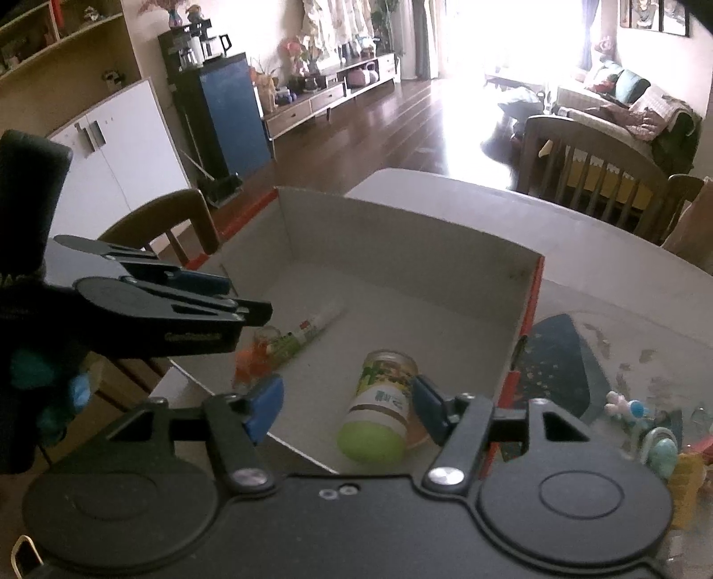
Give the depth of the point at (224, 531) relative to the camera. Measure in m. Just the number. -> 0.043
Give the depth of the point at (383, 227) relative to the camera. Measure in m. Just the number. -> 0.308
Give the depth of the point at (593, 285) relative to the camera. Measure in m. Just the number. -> 0.336
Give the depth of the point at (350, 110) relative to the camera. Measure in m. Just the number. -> 2.929
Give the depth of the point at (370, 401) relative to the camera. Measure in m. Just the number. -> 0.223
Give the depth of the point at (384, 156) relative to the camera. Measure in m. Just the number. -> 2.193
